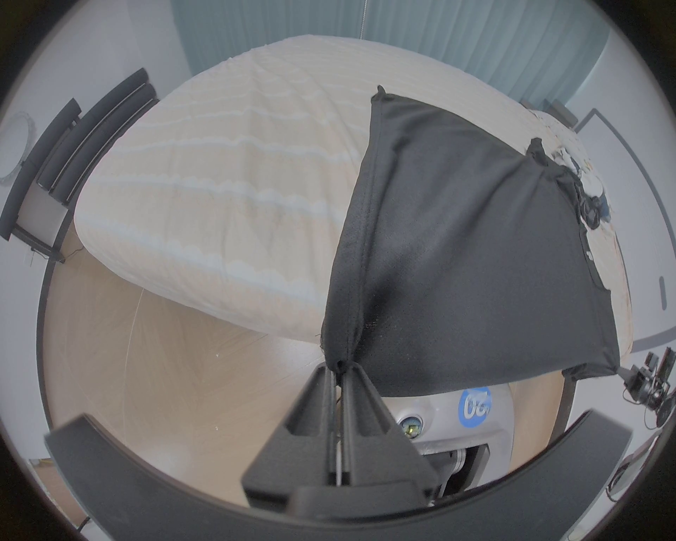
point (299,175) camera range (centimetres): 17.5
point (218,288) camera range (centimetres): 15.1
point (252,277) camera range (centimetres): 14.6
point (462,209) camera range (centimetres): 15.8
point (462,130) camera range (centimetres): 20.3
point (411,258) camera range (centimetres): 14.6
